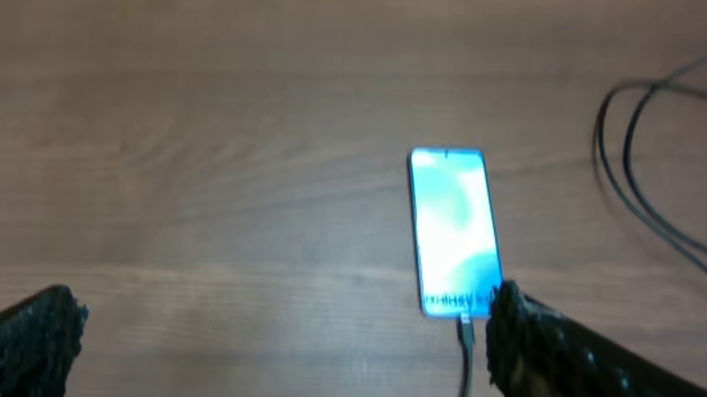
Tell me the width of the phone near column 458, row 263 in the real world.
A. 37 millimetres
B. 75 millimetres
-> B
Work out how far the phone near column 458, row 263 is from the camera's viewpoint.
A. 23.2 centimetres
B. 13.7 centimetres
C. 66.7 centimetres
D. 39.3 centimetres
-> D
